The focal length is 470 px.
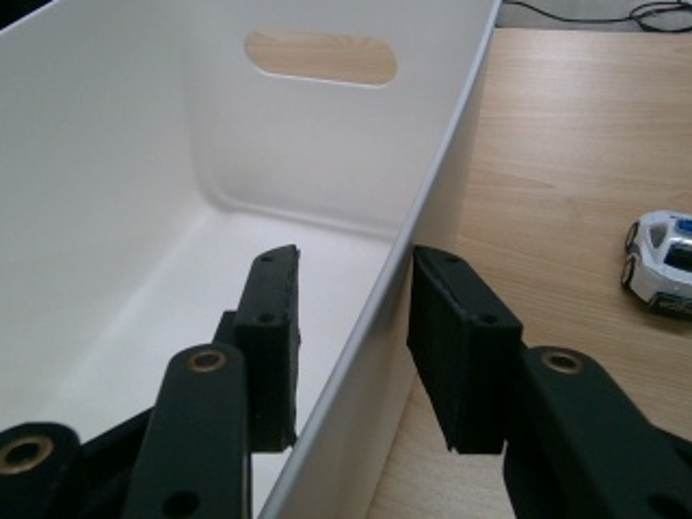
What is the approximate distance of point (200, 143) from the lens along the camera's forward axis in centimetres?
28.8

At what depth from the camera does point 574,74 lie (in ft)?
1.273

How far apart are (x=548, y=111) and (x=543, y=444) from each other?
0.349m

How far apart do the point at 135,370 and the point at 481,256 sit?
19.7 cm

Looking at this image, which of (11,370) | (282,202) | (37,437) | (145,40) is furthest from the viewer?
(282,202)

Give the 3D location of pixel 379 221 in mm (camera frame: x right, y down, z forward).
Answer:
(19, -22, 280)

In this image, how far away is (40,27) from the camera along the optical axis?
0.626ft

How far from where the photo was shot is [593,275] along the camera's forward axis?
26.1 centimetres

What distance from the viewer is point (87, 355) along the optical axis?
0.234 m

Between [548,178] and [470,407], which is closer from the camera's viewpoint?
[470,407]

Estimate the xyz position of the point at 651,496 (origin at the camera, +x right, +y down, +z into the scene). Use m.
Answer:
(0.031, 0.024, 0.050)

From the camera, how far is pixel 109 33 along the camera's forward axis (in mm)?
220

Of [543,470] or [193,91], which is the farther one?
[193,91]

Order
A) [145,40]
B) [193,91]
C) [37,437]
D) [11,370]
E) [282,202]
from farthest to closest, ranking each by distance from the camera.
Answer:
[282,202]
[193,91]
[145,40]
[11,370]
[37,437]

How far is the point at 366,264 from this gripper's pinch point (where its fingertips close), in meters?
0.160

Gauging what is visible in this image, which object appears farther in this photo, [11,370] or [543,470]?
[11,370]

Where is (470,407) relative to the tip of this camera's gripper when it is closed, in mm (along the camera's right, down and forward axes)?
(19, 18, -35)

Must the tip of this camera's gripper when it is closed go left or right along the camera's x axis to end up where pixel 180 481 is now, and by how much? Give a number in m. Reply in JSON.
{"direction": "left", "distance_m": 0.019}

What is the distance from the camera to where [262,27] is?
23.9 cm

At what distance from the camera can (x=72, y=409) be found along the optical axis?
0.216m

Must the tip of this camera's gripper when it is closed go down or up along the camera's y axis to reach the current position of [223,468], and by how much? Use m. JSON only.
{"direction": "down", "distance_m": 0.016}

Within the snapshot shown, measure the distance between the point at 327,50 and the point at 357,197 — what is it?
24.2 centimetres

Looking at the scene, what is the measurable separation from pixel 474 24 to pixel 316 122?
95 mm

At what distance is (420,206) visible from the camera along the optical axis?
95 mm

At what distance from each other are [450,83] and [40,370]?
9.43 inches

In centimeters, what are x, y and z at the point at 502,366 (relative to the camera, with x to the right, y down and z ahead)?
(2.4, 1.7, 7.5)
